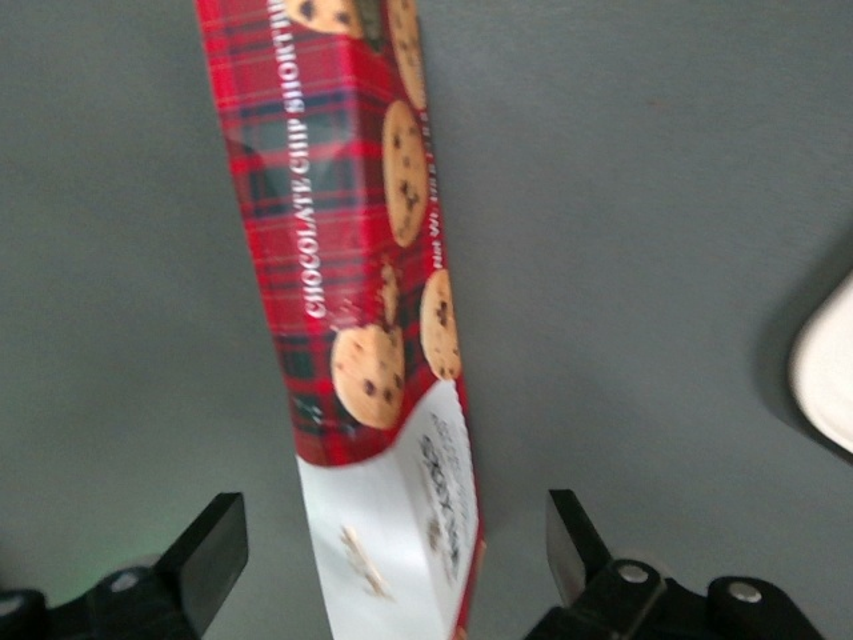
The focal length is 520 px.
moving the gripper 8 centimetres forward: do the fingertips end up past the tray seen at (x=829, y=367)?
Yes
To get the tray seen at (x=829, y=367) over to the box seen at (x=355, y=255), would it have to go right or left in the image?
Left
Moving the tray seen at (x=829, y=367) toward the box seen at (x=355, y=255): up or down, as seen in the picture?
Up
